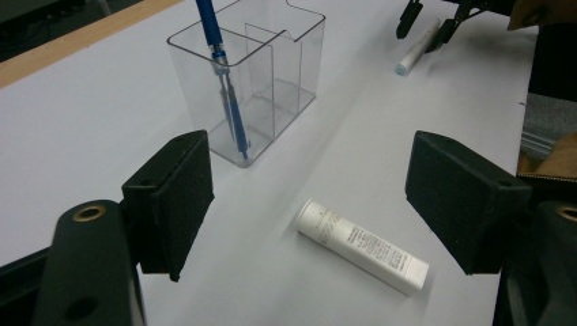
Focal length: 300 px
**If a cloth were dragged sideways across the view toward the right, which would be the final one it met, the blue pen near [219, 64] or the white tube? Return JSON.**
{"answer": "the white tube"}

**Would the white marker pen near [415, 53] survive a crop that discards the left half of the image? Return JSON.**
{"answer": "yes"}

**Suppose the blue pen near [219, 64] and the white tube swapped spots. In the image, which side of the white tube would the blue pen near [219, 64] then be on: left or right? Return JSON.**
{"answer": "right"}

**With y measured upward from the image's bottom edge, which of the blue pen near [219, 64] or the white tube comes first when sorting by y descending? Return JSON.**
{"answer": "the blue pen"}

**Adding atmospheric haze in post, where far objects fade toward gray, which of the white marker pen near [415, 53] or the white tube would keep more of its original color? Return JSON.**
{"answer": "the white tube"}

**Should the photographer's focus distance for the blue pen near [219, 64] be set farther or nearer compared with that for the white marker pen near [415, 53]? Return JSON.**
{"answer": "nearer"}

